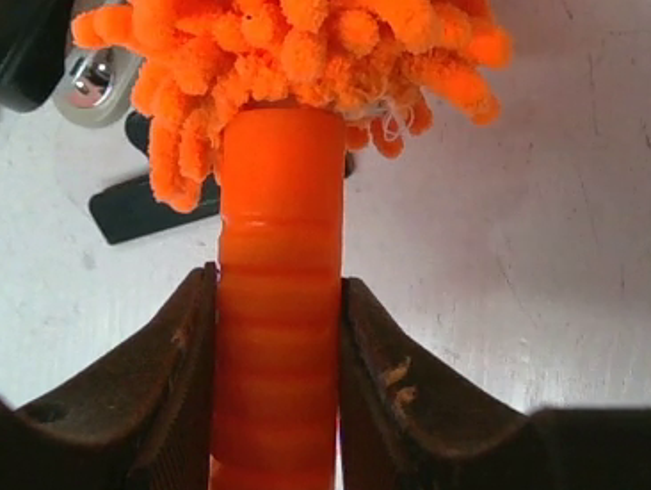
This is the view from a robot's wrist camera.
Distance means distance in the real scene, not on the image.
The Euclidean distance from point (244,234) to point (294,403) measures 1.2 inches.
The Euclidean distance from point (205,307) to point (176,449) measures 1.7 inches.
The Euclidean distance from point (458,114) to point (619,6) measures 2.0 inches.
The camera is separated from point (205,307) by 4.8 inches.
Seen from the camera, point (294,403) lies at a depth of 5.0 inches.
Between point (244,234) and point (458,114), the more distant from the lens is point (458,114).
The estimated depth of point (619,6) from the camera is 7.5 inches.
